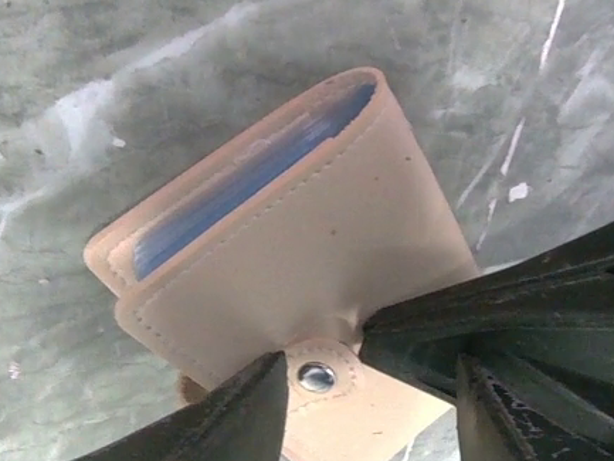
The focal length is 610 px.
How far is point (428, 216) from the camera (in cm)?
15.2
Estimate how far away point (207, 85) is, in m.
0.127
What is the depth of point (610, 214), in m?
0.217
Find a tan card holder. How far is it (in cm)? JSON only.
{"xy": [339, 243], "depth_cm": 14.3}
